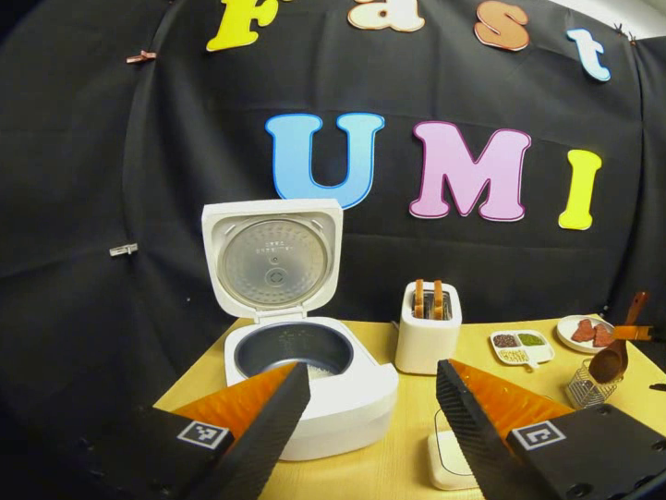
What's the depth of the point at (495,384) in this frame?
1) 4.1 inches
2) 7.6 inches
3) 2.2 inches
1)

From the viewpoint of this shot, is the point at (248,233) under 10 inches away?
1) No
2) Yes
1)

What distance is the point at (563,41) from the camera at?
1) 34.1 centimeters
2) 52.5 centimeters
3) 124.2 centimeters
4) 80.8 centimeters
2)

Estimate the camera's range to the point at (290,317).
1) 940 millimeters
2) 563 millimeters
2)

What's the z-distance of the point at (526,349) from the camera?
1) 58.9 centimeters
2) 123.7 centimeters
1)

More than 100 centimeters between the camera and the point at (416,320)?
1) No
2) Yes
1)

